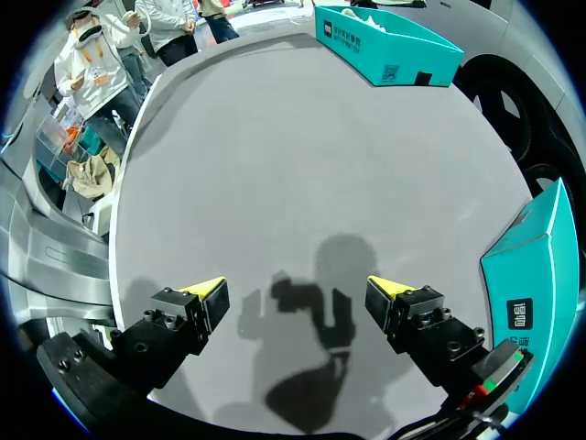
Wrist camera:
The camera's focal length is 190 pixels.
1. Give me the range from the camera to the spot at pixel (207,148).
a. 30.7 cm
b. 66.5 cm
a
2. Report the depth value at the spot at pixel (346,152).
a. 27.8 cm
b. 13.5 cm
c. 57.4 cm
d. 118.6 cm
a
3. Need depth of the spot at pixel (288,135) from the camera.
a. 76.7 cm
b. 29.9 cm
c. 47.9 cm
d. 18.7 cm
b
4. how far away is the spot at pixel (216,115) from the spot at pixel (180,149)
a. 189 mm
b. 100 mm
b
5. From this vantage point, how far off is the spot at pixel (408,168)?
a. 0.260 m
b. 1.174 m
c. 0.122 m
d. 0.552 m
a
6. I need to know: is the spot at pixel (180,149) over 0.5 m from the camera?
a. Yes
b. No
b
